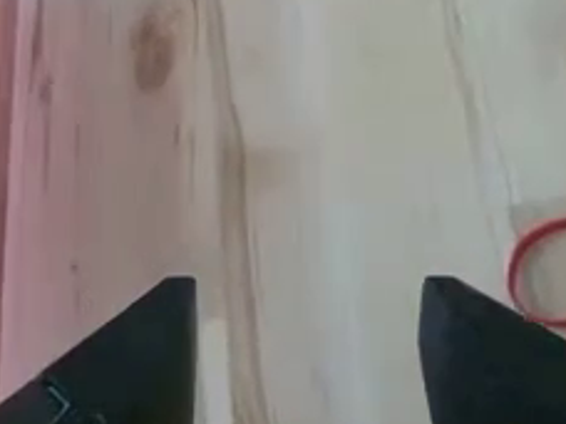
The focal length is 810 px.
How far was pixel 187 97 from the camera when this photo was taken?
0.30 m

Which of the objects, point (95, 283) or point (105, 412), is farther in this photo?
point (95, 283)

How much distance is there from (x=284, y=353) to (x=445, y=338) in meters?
0.17

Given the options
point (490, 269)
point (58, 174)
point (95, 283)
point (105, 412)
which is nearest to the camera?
point (105, 412)

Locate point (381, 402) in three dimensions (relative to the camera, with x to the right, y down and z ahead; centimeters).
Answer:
(2.9, 5.7, 24.4)

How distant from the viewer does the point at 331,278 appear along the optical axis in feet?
0.86

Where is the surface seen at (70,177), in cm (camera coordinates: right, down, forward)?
(-8.2, -1.4, 30.9)

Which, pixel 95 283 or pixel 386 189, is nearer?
pixel 386 189

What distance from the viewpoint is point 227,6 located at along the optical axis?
0.32 metres

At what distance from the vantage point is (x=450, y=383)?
95mm

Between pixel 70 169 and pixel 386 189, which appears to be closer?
pixel 386 189

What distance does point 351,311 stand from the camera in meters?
0.26

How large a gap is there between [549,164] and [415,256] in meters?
0.05

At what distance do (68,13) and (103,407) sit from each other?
0.30 metres

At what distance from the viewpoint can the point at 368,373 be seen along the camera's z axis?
0.25 metres

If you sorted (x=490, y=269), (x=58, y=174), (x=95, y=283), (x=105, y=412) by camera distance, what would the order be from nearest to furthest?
(x=105, y=412) < (x=490, y=269) < (x=95, y=283) < (x=58, y=174)

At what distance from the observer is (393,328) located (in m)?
0.25

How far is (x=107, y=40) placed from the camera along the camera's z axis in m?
0.33

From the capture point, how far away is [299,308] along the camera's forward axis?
0.860 ft

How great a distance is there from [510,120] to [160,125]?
0.418 feet

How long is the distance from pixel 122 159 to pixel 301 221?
0.255ft

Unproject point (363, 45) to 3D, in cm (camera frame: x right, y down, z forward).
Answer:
(2.9, -6.0, 28.9)

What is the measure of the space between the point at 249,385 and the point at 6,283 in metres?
0.11
